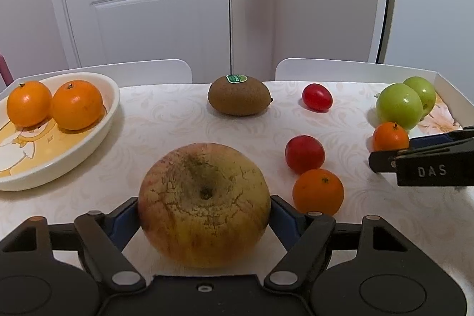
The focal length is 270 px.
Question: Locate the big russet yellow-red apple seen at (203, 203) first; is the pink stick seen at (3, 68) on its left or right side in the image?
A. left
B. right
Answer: A

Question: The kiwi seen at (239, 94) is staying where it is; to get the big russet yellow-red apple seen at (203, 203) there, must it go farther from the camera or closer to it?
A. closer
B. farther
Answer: B

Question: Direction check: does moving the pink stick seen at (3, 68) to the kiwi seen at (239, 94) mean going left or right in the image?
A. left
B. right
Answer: B

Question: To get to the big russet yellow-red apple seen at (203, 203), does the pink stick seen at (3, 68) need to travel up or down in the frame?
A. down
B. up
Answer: A

